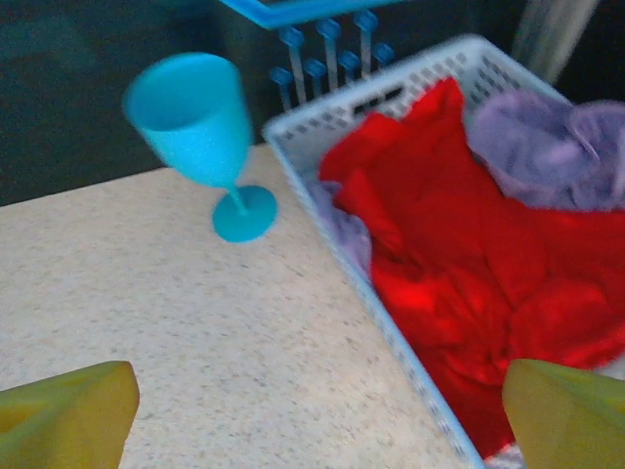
Prompt: Are you pointing at the white basket at (430, 63) closely enough that the miss is under 50 mm? Answer in JSON.
Response: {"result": false}

Prompt: Compute the lateral displacement of the red shirt at (449, 265) from the center of the fingertips. (Unit: millimetres) Answer in JSON. Positive means right.
Response: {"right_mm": 105}

Prompt: Is the white basket at (430, 63) still farther away than 200 mm along the line the tool tip is pointing? Answer in JSON.
Response: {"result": true}

